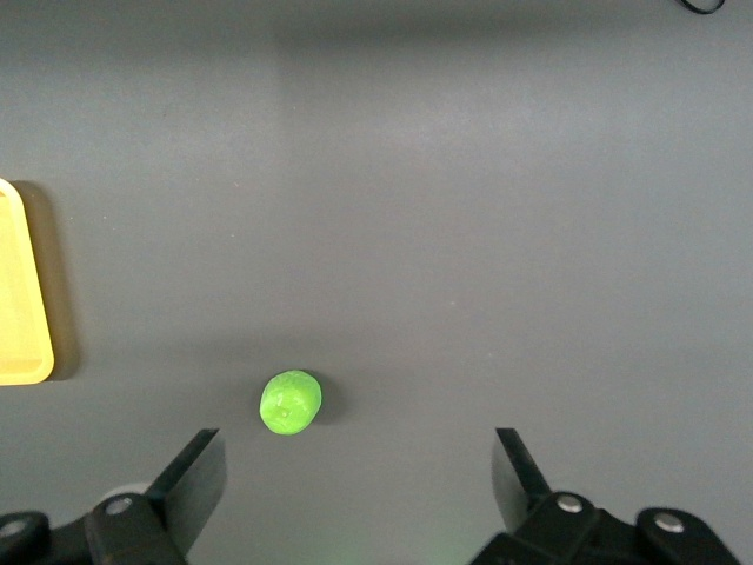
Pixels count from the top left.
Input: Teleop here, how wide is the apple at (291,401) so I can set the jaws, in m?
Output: 0.077 m
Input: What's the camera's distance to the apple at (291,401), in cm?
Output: 54.2 cm
